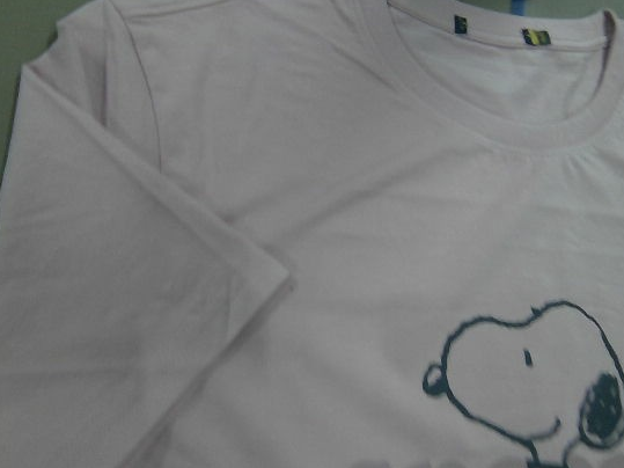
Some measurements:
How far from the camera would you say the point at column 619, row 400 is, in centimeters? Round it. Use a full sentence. The estimated depth of the point at column 619, row 400 from the camera is 28 cm.
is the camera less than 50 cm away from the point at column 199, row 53 Yes
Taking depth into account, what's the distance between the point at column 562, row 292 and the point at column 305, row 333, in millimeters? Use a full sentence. The segment joining the point at column 562, row 292 and the point at column 305, row 333 has a length of 146 mm.
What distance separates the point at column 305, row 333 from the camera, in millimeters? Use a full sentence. The distance between the lens and the point at column 305, row 333 is 244 mm.
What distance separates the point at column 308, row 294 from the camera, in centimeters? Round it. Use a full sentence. The z-distance from the camera to the point at column 308, row 294 is 25 cm.
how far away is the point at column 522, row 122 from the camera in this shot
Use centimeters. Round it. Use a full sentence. Looking through the camera, the point at column 522, row 122 is about 31 cm away.
